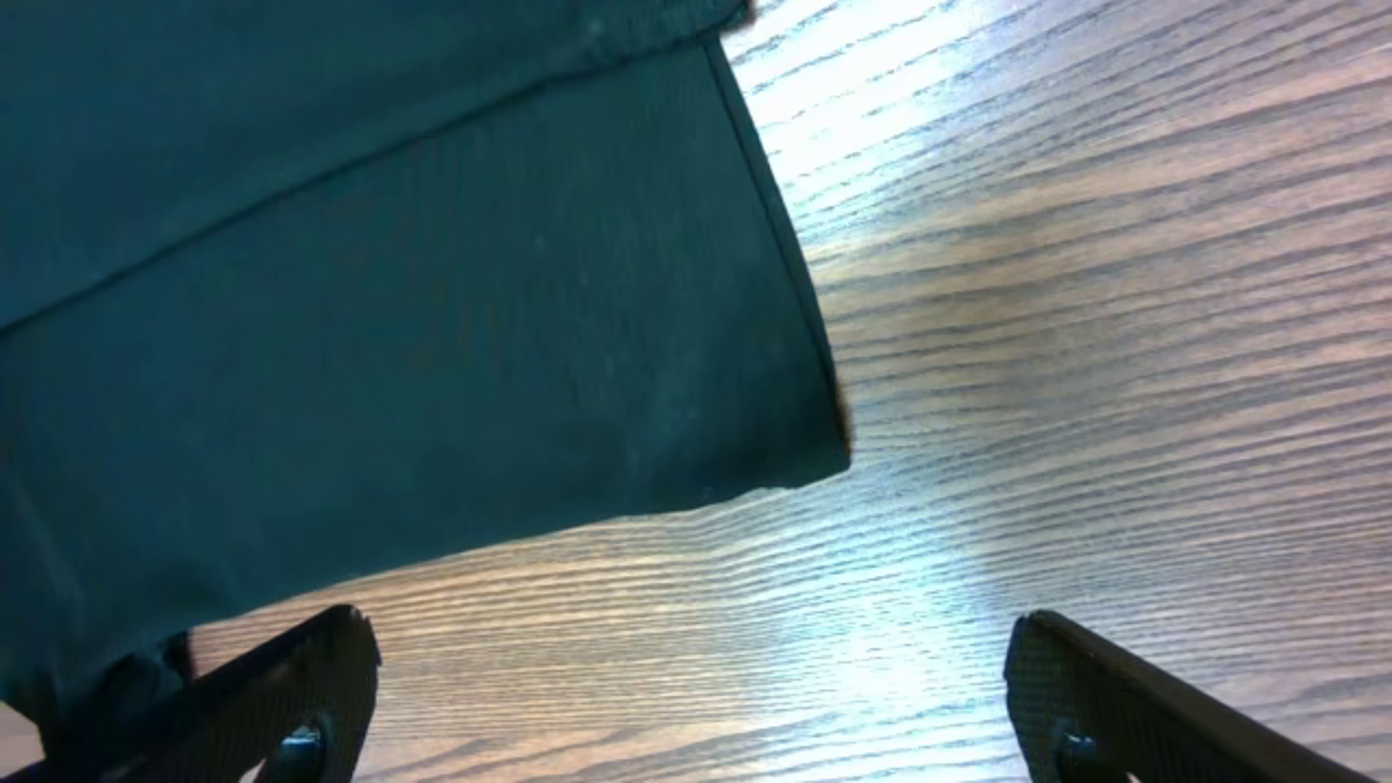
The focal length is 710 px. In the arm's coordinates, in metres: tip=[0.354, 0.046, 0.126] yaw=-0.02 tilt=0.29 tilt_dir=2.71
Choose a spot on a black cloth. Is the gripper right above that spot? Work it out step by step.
Black cloth: at (414, 322)
Spot straight below the gripper: (806, 372)
Gap right in the image ≈ -0.135 m
Gap up in the image ≈ 0.008 m
Image right, in the arm's axes = (cos(yaw), sin(yaw)) = (cos(-0.02), sin(-0.02)) = (1.000, -0.020)
Image up, in the arm's axes = (-sin(yaw), cos(yaw)) = (0.020, 1.000)
Move = gap right · image right + gap up · image up = -0.135 · (1.000, -0.020) + 0.008 · (0.020, 1.000) = (-0.135, 0.011) m
Goal = tip + move = (0.354, 0.046) + (-0.135, 0.011) = (0.219, 0.057) m
Distance to move = √((-0.135)² + 0.011²) = 0.135 m
Lined up (within 0.02 m)? 0.135 ≥ 0.02, so no
